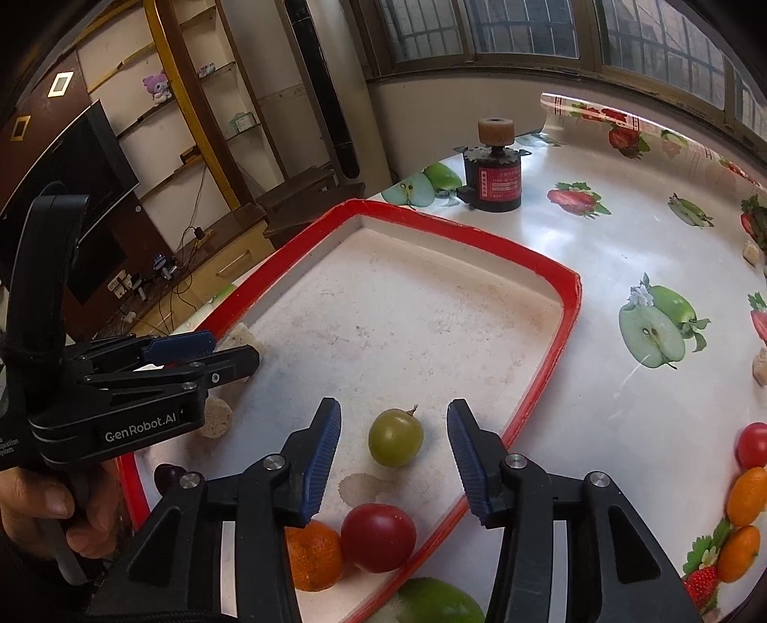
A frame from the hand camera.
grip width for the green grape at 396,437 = 1.0 inches
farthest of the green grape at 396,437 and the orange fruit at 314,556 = The green grape
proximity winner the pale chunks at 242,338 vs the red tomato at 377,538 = The red tomato
